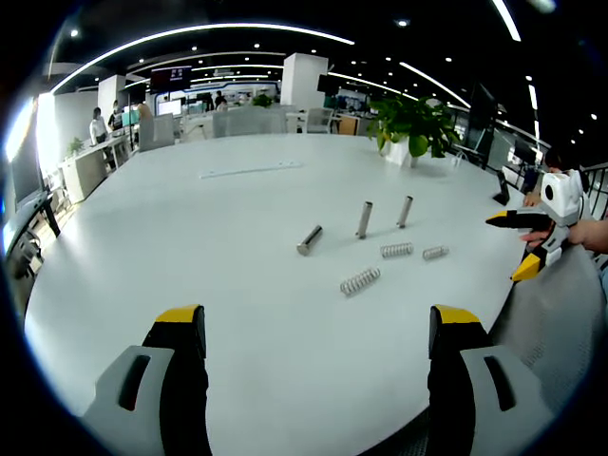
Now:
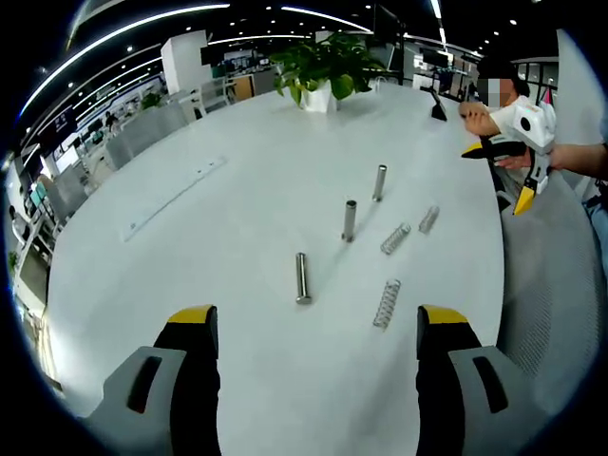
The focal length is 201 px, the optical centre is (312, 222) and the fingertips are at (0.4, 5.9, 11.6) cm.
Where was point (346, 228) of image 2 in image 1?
[360, 226]
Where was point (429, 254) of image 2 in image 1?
[421, 274]
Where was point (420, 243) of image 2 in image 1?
[417, 264]
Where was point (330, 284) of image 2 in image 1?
[329, 252]
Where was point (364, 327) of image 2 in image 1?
[334, 287]
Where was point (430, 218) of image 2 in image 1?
[437, 252]
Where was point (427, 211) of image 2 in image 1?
[437, 246]
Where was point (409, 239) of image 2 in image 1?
[409, 258]
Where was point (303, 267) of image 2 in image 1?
[316, 233]
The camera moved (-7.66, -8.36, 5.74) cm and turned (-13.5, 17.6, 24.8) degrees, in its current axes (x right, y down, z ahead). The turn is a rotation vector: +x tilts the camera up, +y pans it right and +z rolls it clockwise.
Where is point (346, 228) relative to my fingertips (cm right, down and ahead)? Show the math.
Match in image 1: (360, 226)
Lens distortion: small
Without the rotation = (360, 226) rotated by (13.5, -17.6, -24.8) degrees = (286, 172)
Parallax in x = 286 - 346 = -60 px
Pixels from centre = 286 - 312 = -26 px
Depth = (focal length * move right - pixels from centre * move ahead) / parallax = (201 * (-7.66) - (-26) * 5.74) / (-60) = (-1539.66 - (-149.24)) / (-60) = -1390.42 / (-60) = 23.2 cm
Right of the camera = (x - centre x) * depth / focal length = (346 - 312) * 23.2 / 201 = 3.9 cm
Down from the camera = (y - centre y) * depth / focal length = (228 - 222) * 23.2 / 201 = 0.7 cm
Offset = (right, down, depth) - fingertips = (3.9, 0.7, 23.2) - (0.4, 5.9, 11.6) = (3.5, -5.2, 11.6) cm
Would closing now pinch that exact spot? no
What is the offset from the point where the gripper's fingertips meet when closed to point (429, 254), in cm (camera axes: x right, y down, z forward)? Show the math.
Match in image 1: (421, 274)
Lens distortion: significant, but it mostly cancels in the depth
Without the rotation = (421, 274) rotated by (13.5, -17.6, -24.8) degrees = (352, 192)
Parallax in x = 352 - 429 = -77 px
Pixels from centre = 352 - 312 = 40 px
Depth = (focal length * move right - pixels from centre * move ahead) / parallax = (201 * (-7.66) - 40 * 5.74) / (-77) = (-1539.66 - 229.6) / (-77) = -1769.26 / (-77) = 23.0 cm
Right of the camera ~ 15.5 cm
Down from the camera ~ 4.2 cm
Offset = (right, down, depth) - fingertips = (15.5, 4.2, 23.0) - (0.4, 5.9, 11.6) = (15.1, -1.7, 11.4) cm
Would closing now pinch that exact spot? no
